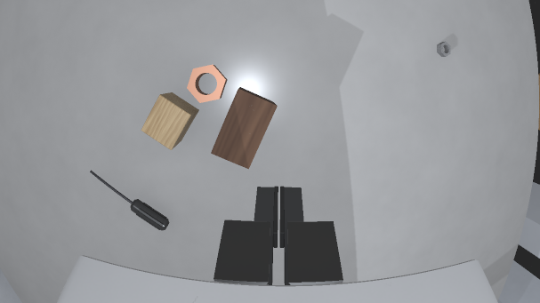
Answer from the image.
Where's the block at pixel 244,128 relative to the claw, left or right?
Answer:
Left
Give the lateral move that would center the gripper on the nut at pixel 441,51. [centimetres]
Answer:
Right: 18.7 cm
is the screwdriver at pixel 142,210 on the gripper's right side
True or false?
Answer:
False
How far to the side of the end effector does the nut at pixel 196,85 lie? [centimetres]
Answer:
Left: 7.8 cm
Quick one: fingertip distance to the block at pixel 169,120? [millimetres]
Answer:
136 mm
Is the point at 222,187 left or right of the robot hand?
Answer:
Left
